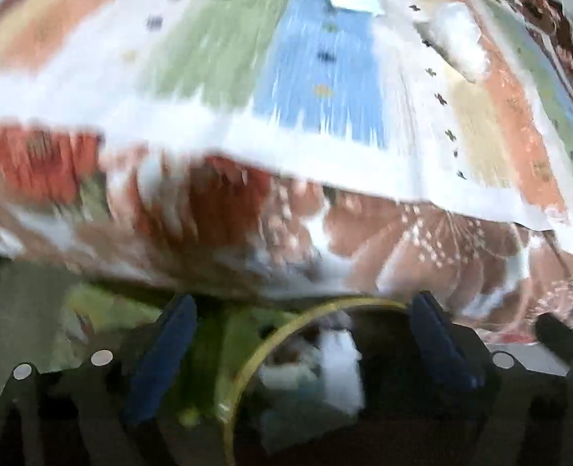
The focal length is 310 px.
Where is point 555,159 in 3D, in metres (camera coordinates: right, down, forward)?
(0.423, -0.109, 0.346)

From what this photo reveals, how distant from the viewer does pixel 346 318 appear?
1.074ft

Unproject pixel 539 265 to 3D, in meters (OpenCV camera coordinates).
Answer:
(0.278, 0.041, 0.260)

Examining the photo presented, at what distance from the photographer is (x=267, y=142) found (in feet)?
0.742

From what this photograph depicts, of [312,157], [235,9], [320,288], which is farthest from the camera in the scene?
[235,9]

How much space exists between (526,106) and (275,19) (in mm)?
431

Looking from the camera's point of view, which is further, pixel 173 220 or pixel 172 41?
pixel 172 41

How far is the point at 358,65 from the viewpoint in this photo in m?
0.289

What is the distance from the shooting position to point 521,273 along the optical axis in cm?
25.6

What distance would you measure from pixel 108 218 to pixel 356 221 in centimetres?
19.4

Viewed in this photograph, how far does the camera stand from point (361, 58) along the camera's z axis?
0.973 ft

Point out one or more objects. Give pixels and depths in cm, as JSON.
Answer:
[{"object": "white tissue", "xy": [340, 368], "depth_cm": 38.9}, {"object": "crumpled white wad", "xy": [458, 31], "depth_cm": 29.2}]

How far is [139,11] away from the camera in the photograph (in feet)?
0.843

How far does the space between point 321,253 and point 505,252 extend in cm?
18.9

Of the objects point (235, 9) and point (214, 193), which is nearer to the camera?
point (214, 193)

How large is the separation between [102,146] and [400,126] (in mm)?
255

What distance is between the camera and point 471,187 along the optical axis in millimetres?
257

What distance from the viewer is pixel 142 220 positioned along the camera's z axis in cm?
21.7
